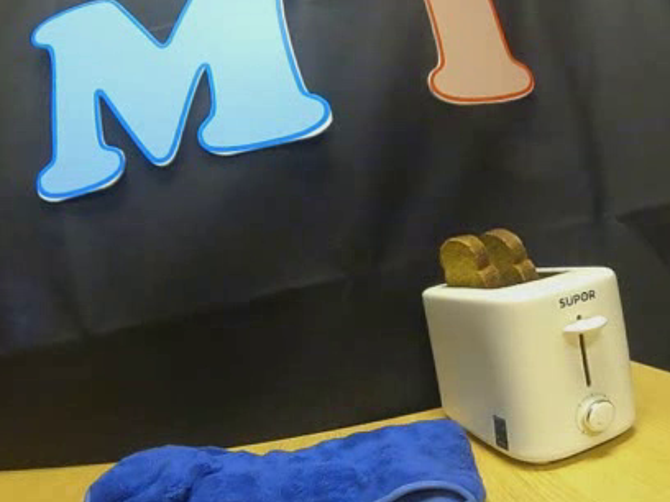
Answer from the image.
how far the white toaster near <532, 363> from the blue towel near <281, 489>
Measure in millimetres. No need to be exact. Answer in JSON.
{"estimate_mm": 237}
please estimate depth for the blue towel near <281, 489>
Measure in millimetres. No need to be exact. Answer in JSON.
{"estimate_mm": 396}
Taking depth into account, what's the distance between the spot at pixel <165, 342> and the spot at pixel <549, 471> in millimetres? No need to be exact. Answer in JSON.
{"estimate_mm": 460}
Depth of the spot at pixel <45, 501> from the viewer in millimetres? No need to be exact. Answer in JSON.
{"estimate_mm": 467}
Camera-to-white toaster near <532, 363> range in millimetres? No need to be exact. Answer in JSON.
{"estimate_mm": 379}
